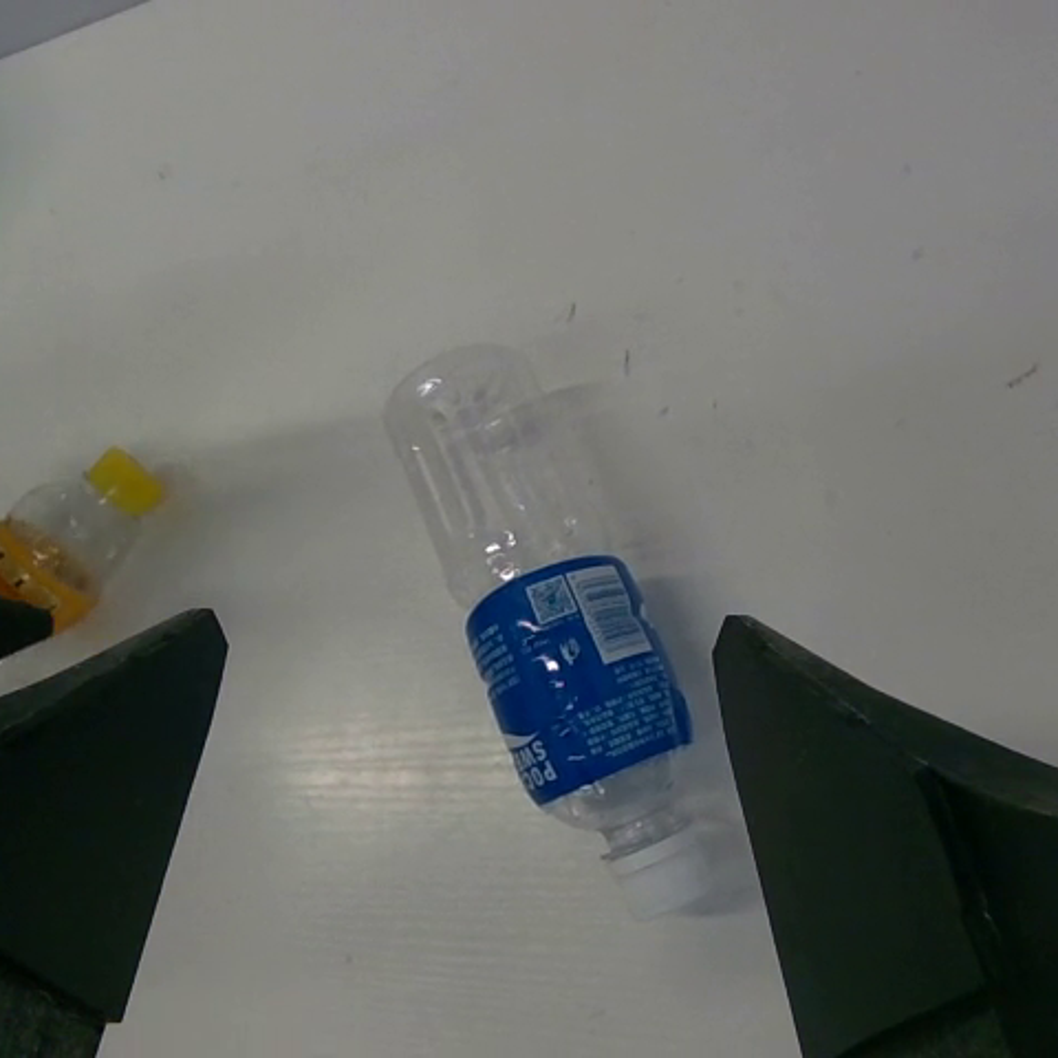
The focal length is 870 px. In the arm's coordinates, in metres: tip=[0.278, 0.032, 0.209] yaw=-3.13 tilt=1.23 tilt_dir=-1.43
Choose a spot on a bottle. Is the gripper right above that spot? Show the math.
Bottle: pixel (574, 666)
Where the gripper would land: (631, 721)
Error right in the image: about -0.017 m
Error up in the image: about 0.017 m
Image right, in the arm's axes = (cos(yaw), sin(yaw)) = (cos(-3.13), sin(-3.13)) = (-1.000, -0.012)
Image up, in the arm's axes = (-sin(yaw), cos(yaw)) = (0.012, -1.000)
Move = error right * image right + error up * image up = -0.017 * (-1.000, -0.012) + 0.017 * (0.012, -1.000) = (0.017, -0.017) m
Target = tip + move = (0.278, 0.032) + (0.017, -0.017) = (0.295, 0.015) m
Length of the move = sqrt(0.017^2 + (-0.017)^2) = 0.024 m
Lined up (within 0.02 m)? 0.024 >= 0.02, so no
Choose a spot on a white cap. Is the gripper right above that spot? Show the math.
White cap: pixel (662, 876)
Where the gripper would land: (631, 721)
Error right in the image: about 0.004 m
Error up in the image: about -0.046 m
Image right, in the arm's axes = (cos(yaw), sin(yaw)) = (cos(-3.13), sin(-3.13)) = (-1.000, -0.012)
Image up, in the arm's axes = (-sin(yaw), cos(yaw)) = (0.012, -1.000)
Move = error right * image right + error up * image up = 0.004 * (-1.000, -0.012) + (-0.046) * (0.012, -1.000) = (-0.005, 0.046) m
Target = tip + move = (0.278, 0.032) + (-0.005, 0.046) = (0.273, 0.078) m
Length of the move = sqrt((-0.005)^2 + 0.046^2) = 0.046 m
Lined up (within 0.02 m)? 0.046 >= 0.02, so no
